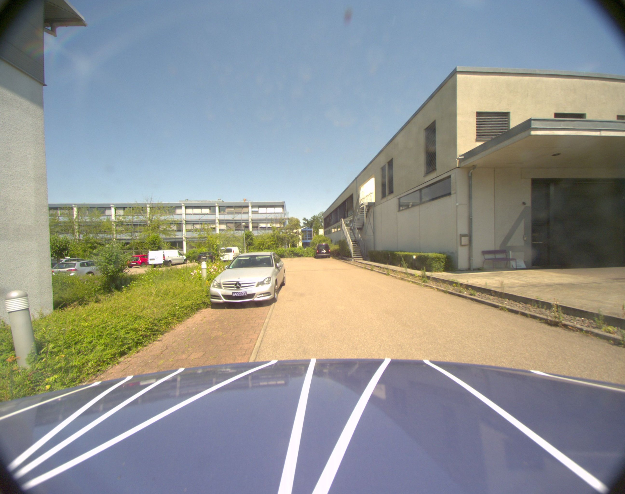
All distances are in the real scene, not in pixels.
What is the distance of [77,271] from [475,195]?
23.4 m

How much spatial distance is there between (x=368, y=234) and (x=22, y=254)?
832 inches

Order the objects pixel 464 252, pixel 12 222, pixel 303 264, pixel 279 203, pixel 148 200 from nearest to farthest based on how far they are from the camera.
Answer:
pixel 12 222 < pixel 464 252 < pixel 303 264 < pixel 148 200 < pixel 279 203

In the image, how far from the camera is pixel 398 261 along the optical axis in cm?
1312

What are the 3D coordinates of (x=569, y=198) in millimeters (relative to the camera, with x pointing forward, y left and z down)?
(10825, -12637, -2504)

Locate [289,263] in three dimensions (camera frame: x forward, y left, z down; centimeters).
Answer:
(2296, 255, 148)

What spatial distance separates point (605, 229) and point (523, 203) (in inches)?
201

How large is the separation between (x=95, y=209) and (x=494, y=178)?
50.6m

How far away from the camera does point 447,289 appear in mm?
7193

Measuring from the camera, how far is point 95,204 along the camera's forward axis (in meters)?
38.8

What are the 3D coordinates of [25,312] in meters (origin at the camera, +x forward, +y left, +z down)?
(5.66, 7.44, 1.61)

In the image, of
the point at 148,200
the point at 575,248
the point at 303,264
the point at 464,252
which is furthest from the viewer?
the point at 148,200

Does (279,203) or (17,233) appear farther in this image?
(279,203)

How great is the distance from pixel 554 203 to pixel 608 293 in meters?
7.26

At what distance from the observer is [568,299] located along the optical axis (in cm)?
538

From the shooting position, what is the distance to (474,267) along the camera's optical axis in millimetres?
10071

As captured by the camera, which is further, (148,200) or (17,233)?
(148,200)

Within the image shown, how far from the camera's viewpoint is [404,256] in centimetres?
1238

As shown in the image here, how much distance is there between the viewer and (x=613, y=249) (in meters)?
11.1

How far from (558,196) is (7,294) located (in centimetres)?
2052

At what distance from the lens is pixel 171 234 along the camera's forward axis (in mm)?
33802

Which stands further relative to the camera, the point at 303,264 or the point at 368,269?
the point at 303,264

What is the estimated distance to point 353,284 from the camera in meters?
9.61
